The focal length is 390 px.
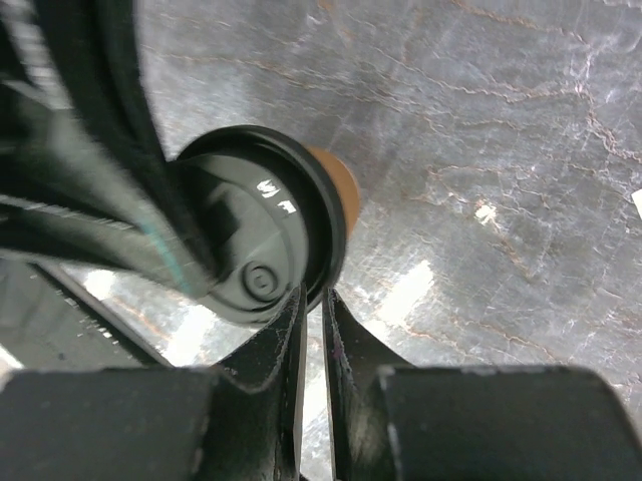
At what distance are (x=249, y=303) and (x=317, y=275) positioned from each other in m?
0.031

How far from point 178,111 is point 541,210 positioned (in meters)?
0.235

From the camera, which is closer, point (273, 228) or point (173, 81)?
point (273, 228)

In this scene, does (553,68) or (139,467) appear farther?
(553,68)

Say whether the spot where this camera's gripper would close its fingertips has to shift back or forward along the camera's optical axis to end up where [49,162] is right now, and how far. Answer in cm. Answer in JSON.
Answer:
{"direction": "back", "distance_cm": 2.7}

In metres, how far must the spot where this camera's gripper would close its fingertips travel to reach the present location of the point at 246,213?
0.041

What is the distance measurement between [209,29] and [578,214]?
24.1 centimetres

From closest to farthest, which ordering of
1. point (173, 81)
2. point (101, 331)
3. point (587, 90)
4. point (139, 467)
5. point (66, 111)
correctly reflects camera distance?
point (139, 467), point (66, 111), point (587, 90), point (173, 81), point (101, 331)

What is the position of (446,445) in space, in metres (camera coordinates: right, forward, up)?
(0.012, 0.036, -0.019)

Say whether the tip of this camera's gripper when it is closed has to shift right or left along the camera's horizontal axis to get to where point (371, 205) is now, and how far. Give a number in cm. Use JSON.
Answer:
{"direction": "right", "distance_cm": 3.4}

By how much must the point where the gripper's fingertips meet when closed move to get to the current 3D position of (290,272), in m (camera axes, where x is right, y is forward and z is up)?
(-0.009, 0.002, 0.009)

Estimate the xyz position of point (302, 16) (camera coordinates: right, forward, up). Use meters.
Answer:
(-0.010, 0.224, 0.129)

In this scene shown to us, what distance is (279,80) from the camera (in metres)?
0.239

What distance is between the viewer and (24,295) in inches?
14.63

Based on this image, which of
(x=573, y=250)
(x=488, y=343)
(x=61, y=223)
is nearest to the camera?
(x=61, y=223)

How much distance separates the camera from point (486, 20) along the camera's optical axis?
19.6 cm

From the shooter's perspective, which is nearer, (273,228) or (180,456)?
(180,456)

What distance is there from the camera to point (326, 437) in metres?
0.303

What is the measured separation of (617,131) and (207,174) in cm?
19.6

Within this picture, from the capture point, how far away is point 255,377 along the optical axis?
0.073 m

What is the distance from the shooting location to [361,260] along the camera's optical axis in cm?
25.3

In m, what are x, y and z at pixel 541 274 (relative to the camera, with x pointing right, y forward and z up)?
(0.126, 0.221, -0.018)

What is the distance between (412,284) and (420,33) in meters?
0.143

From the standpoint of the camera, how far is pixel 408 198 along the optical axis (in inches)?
9.18

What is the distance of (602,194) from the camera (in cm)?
20.1

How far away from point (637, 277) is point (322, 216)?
0.177m

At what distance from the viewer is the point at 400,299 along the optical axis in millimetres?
252
